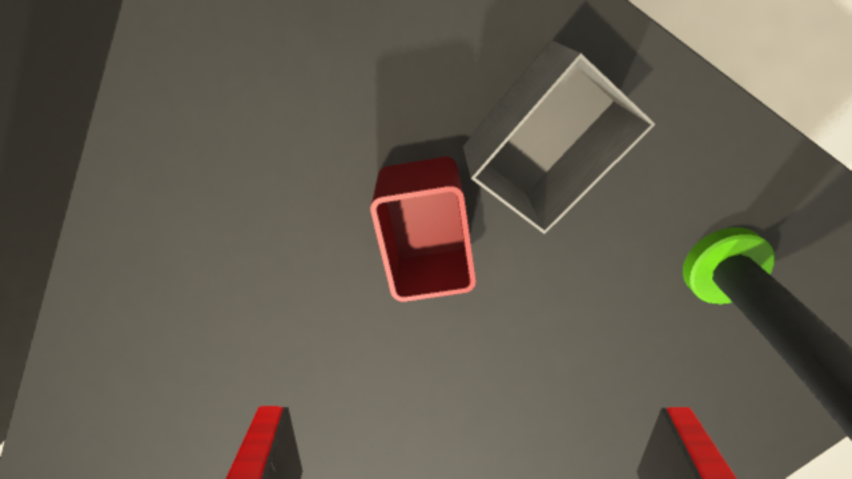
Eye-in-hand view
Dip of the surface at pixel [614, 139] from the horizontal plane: 90 deg
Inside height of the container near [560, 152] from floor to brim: 8.4 centimetres
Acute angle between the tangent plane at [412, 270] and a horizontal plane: 90 deg
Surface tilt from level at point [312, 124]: 0 deg
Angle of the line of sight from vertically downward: 29 deg
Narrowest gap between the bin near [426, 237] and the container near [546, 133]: 1.6 centimetres
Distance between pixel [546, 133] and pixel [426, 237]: 16.2 centimetres
